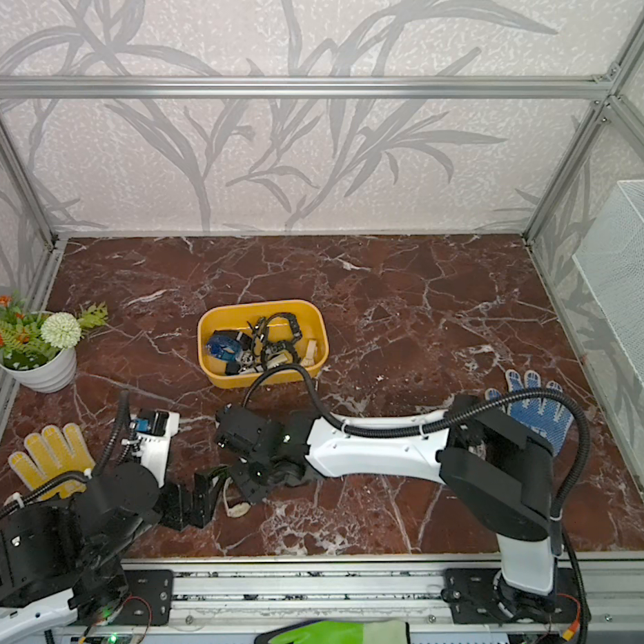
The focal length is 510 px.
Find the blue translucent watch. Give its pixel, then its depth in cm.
(226, 345), 97.4 cm
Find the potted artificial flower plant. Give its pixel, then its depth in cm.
(38, 353), 90.1 cm
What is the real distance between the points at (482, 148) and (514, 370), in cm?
47.4
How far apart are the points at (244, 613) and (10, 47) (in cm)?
102.1
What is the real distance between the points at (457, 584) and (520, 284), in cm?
64.9
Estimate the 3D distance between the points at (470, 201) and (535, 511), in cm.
87.4
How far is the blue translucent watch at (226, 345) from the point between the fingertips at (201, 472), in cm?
28.8
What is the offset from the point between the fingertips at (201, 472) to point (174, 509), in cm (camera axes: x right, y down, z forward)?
-1.8, 0.6, -10.4
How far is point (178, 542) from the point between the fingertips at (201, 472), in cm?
16.6
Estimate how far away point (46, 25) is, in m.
0.891
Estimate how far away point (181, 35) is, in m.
0.907
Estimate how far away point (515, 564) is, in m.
0.600
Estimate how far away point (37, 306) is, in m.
1.132
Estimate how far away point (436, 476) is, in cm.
50.2
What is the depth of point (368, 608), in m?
0.743
